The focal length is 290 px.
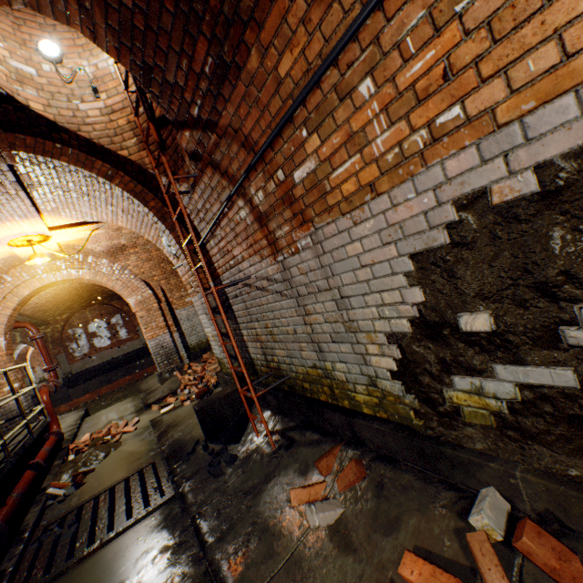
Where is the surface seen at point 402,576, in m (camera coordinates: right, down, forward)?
(0.61, 1.56, 1.60)

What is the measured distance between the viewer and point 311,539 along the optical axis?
6.89 feet

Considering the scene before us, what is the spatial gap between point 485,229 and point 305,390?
2.48 m

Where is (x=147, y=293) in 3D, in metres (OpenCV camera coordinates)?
(-4.62, 0.07, 9.32)

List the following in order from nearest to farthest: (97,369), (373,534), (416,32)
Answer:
(416,32) → (373,534) → (97,369)

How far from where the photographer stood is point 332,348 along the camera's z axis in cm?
256

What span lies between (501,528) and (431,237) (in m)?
1.48

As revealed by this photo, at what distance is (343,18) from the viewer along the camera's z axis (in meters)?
1.42

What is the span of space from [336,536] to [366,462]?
0.52 m

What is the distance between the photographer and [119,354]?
70.7 ft

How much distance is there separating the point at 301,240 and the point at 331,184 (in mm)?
570

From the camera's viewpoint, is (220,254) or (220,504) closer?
(220,504)

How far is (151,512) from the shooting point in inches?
133

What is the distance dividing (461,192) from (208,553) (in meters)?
3.17

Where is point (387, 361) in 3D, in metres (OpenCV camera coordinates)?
(0.68, 0.49, 2.05)

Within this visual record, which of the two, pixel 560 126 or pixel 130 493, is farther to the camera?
pixel 130 493

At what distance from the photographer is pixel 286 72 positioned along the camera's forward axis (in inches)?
70.8

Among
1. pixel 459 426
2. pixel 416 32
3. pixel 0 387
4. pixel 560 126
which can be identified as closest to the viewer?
pixel 560 126

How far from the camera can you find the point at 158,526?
3.13 meters

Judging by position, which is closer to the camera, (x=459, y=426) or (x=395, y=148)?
(x=395, y=148)

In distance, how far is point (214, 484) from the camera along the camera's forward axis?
3.25 meters

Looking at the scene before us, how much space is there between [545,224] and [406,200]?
0.60 meters

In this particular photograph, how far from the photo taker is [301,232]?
2348 millimetres
